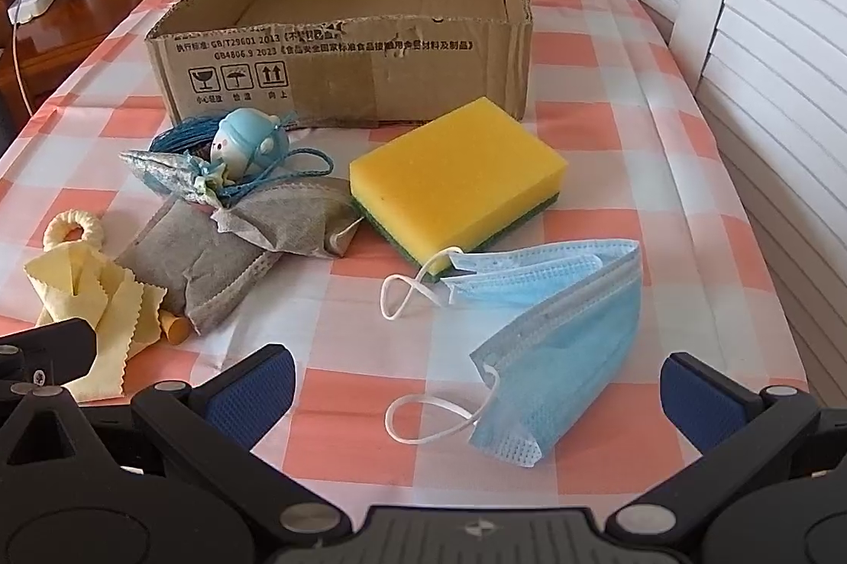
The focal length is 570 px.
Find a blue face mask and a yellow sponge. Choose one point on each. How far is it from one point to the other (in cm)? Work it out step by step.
Blue face mask: pixel (547, 365), depth ≈ 21.8 cm
Yellow sponge: pixel (454, 182), depth ≈ 28.8 cm
Gap across the image ≈ 8.6 cm
Depth gap = 28.8 - 21.8 = 7.0 cm
Straight-line distance = sqrt(gap across the image^2 + depth gap^2) = sqrt(8.6^2 + 7.0^2) = 11.1 cm
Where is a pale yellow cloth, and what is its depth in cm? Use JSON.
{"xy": [93, 296], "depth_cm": 23.9}
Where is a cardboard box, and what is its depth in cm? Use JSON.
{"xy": [344, 24], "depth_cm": 31.8}
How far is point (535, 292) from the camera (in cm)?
25.2
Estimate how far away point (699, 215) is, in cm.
32.5
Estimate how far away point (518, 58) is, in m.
0.34
